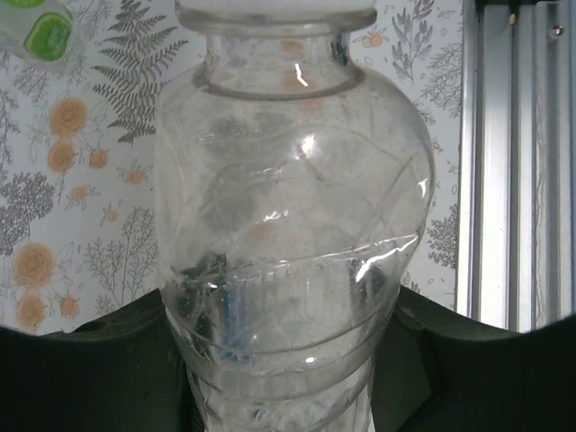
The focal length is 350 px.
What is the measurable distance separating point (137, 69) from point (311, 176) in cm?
20.4

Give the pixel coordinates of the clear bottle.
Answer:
(288,225)

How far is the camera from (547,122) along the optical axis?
300mm

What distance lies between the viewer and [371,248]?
0.30m

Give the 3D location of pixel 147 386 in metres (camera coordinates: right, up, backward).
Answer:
(-0.028, -0.035, -0.072)

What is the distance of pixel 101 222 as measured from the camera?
32.8 cm

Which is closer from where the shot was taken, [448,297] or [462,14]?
[448,297]

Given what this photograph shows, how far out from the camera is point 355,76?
0.32 meters

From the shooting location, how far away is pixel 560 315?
279 mm

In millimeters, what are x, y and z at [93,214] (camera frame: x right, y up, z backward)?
(-180, 2, -329)

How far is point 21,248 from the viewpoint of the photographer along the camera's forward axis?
33.2cm

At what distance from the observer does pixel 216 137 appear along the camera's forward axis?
0.33 m

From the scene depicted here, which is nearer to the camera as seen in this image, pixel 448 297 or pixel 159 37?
pixel 448 297

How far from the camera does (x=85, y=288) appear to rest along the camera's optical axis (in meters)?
0.32

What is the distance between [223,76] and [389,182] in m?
0.19

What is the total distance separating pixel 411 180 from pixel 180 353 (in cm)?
26.2

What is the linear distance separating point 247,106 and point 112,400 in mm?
304

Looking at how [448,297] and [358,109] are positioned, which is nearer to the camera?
[448,297]
